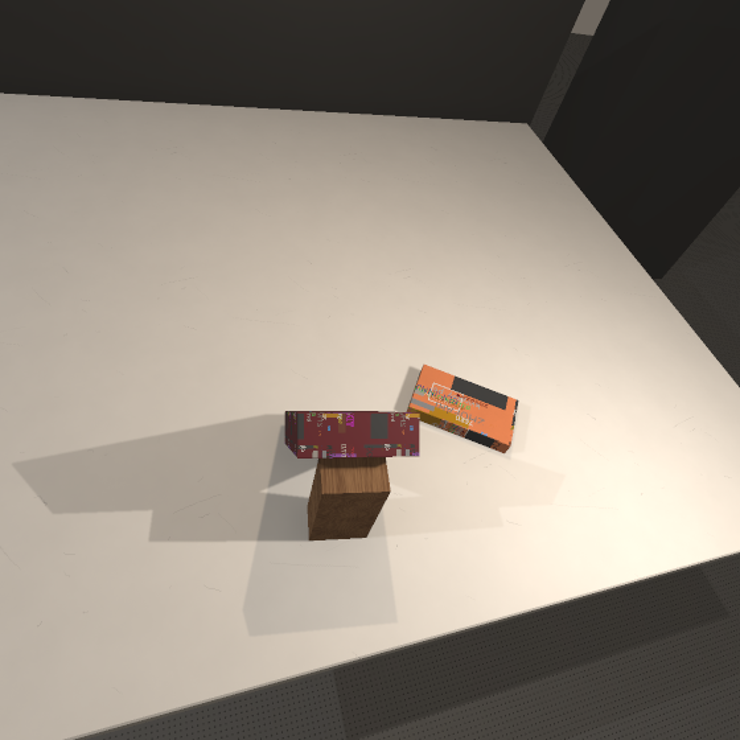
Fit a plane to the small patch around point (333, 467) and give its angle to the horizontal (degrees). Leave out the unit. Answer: 0
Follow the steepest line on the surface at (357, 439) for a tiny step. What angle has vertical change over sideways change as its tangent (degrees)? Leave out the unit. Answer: 33
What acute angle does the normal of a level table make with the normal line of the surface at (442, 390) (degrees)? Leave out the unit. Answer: 0
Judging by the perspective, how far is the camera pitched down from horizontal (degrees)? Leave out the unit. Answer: 51
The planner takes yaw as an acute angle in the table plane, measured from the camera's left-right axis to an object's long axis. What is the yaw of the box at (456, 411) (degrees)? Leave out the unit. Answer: 18
